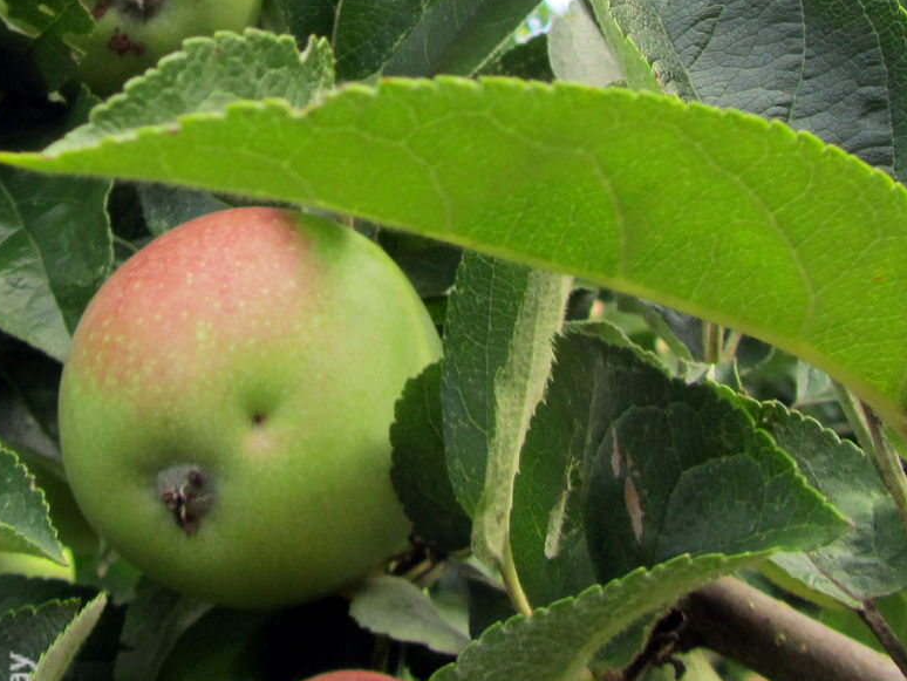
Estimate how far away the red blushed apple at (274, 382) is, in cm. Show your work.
Endpoints: (248, 208), (248, 607)
Actual span ≈ 6.4 cm
Span in pixels = 607 - 208 = 399 px
Focal length ≈ 1580 px
Distance = focal length · actual span / span in pixels = 1580 · 6.4 / 399 = 25.3 cm
